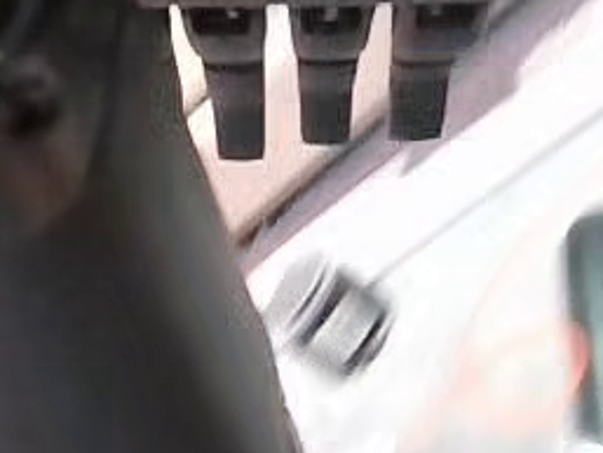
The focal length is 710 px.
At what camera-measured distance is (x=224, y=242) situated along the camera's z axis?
76 mm

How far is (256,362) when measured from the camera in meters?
0.08

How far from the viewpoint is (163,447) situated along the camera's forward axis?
68 mm

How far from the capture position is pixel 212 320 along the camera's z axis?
0.07 metres

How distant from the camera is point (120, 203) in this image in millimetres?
60

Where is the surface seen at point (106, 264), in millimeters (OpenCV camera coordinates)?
(-17, 3, 60)

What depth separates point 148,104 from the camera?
63 mm

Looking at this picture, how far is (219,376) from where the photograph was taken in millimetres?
72

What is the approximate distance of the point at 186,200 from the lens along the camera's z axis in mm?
68

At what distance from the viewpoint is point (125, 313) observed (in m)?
0.06

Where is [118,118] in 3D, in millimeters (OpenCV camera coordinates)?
(-16, -9, 60)

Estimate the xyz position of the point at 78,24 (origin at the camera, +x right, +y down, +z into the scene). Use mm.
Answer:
(-18, -16, 56)
